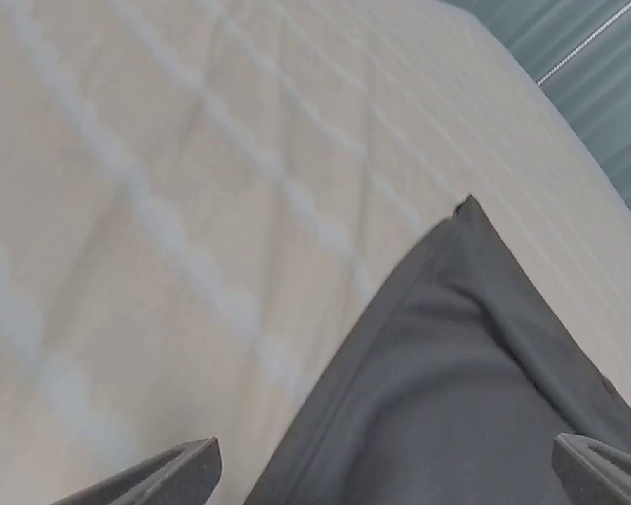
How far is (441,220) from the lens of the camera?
28.0 cm

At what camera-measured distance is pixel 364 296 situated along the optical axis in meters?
0.21

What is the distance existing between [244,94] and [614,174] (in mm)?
1523

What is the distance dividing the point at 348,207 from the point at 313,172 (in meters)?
0.03

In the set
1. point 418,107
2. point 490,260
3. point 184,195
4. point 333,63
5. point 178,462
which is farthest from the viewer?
point 418,107

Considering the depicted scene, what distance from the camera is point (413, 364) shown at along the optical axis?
185 mm

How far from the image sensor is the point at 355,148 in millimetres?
270

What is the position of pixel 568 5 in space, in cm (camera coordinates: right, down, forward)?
(87.5, -93.2, 97.5)

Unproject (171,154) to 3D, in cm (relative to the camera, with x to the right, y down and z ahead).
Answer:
(-7.8, -5.2, 19.2)

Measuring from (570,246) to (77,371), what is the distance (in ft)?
1.71

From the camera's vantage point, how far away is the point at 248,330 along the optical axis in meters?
0.17

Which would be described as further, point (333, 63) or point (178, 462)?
point (333, 63)

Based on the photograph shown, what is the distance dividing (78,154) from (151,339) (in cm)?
9.8

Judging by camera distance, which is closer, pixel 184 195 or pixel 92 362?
pixel 92 362

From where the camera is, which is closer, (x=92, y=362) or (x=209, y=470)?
(x=209, y=470)

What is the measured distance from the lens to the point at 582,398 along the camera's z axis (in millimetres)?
241

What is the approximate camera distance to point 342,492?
0.456ft

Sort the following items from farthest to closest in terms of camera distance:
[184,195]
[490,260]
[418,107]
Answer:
[418,107] > [490,260] > [184,195]

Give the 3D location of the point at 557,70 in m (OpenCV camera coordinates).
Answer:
(0.889, -0.716, 1.106)

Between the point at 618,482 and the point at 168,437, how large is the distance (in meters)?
0.14

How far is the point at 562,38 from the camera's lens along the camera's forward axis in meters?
1.04

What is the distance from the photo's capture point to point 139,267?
0.16 metres

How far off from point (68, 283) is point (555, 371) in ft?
1.04
